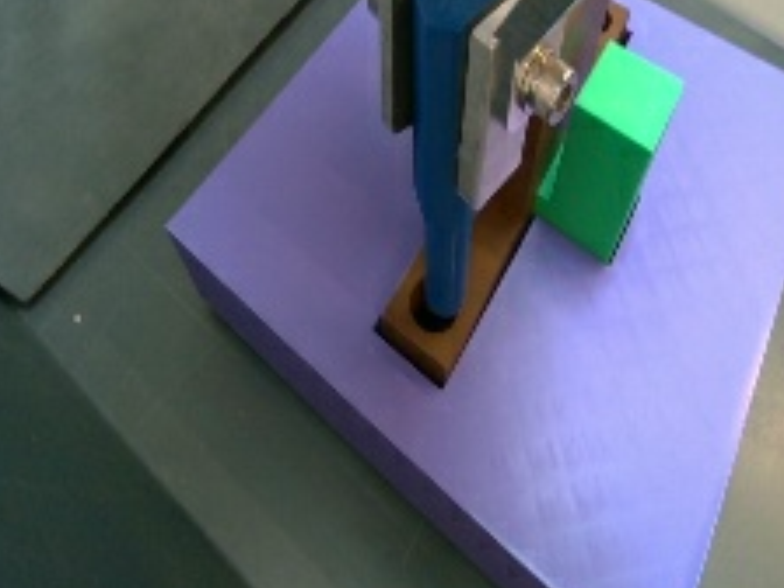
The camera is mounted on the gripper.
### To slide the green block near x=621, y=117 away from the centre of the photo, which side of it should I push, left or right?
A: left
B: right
A

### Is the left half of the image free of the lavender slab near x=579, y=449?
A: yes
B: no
A

